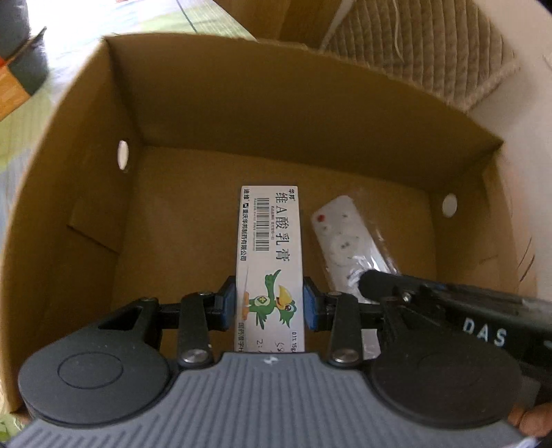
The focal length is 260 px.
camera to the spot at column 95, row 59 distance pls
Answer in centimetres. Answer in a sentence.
The camera sees the spot at column 95, row 59 at a depth of 9.7 centimetres.
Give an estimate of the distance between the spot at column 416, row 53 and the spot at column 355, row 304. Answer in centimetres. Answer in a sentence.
The straight-line distance between the spot at column 416, row 53 and the spot at column 355, row 304 is 62.4 centimetres.
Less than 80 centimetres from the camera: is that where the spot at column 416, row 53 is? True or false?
True
